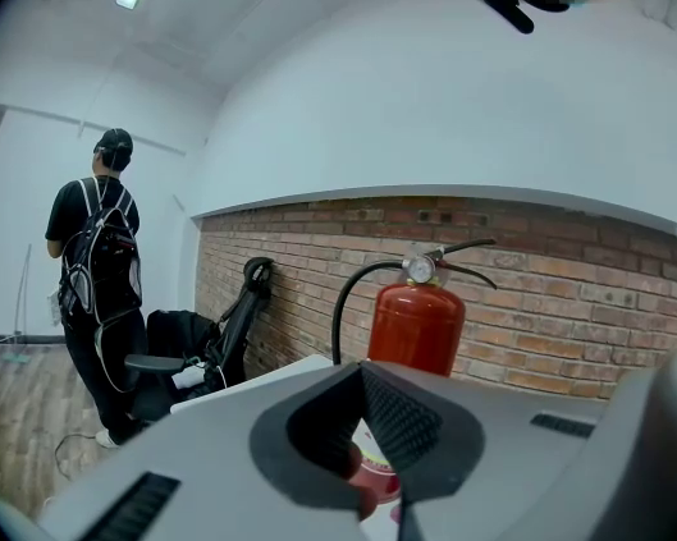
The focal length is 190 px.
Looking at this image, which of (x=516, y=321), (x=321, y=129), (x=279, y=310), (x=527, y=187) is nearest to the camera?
(x=527, y=187)

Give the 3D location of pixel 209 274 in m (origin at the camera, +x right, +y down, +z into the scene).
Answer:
(-1.248, 0.039, 1.720)

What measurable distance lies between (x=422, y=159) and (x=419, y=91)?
0.904 ft

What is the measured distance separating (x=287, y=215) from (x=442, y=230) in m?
0.799

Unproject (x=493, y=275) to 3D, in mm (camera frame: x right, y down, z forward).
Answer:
(466, 17, 480)

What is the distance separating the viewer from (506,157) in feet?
1.123

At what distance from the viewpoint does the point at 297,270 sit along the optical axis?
96.7cm

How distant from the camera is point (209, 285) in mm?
1702

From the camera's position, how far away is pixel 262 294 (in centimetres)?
97.4

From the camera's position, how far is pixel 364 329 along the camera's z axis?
73.1cm

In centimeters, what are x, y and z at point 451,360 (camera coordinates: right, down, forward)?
(14.4, 11.8, 21.4)

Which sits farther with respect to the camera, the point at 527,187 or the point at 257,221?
the point at 257,221

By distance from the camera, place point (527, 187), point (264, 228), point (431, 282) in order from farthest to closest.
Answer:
1. point (264, 228)
2. point (527, 187)
3. point (431, 282)

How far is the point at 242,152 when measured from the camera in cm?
115.9

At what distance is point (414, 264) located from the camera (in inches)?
9.72

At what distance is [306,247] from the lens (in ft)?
3.084

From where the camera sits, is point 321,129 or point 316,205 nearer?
point 321,129

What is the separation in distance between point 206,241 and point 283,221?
1319 millimetres

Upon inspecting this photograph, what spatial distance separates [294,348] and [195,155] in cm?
249.5

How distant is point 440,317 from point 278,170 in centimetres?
95.5

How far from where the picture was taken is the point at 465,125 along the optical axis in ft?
1.296

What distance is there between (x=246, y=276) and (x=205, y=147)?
223.1cm

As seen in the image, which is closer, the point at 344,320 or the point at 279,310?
the point at 344,320
